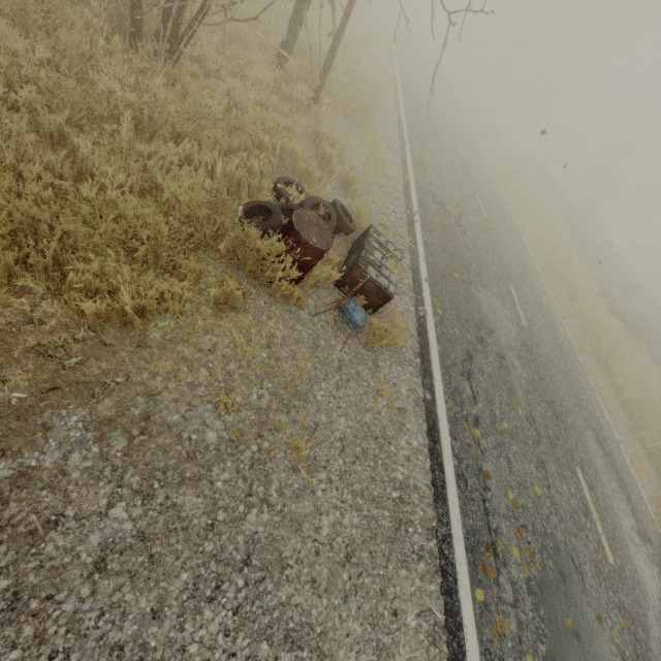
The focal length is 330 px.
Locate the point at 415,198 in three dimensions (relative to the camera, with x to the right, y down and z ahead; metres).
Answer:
(2.21, -3.41, 8.56)

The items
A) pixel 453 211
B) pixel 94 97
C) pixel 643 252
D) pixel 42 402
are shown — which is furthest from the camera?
pixel 643 252

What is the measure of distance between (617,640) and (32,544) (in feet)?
22.2

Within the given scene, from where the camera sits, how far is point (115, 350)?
115 inches

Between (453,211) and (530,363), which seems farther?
(453,211)

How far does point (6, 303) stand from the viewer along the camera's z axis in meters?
2.66

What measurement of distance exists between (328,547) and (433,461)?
6.14 feet

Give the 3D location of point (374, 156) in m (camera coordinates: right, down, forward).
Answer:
(1.14, -4.52, 8.58)

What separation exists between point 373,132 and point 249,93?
4385mm

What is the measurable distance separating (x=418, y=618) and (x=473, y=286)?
6416 millimetres

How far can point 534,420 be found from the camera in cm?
615

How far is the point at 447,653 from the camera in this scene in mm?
3162

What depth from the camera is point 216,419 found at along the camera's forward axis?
301 cm

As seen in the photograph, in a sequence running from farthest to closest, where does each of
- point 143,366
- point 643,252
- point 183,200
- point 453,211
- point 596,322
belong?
point 643,252 → point 596,322 → point 453,211 → point 183,200 → point 143,366

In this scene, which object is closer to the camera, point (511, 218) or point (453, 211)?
point (453, 211)

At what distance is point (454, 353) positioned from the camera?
578 cm

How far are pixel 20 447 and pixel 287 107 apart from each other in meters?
7.02

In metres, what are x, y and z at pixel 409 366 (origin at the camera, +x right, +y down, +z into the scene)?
(1.22, 0.55, 5.09)

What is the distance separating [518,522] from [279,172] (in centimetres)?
643

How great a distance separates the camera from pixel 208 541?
99.3 inches

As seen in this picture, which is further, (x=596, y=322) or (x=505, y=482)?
(x=596, y=322)

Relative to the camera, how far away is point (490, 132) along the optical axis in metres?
24.3

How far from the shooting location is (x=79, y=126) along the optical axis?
390 cm
